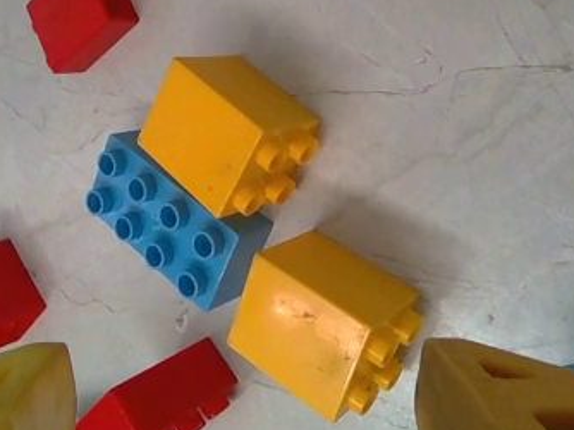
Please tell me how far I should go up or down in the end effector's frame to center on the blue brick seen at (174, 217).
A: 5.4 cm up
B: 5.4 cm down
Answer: B
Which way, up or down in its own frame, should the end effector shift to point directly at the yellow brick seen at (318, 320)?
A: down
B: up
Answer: A
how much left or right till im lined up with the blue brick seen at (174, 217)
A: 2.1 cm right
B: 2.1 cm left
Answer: B
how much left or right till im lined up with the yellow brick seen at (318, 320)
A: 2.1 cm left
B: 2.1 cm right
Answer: B
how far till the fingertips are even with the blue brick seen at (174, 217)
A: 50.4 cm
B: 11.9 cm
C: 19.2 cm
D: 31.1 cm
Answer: B
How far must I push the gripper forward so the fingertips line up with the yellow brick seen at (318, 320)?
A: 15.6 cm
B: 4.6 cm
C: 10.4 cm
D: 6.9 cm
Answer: D
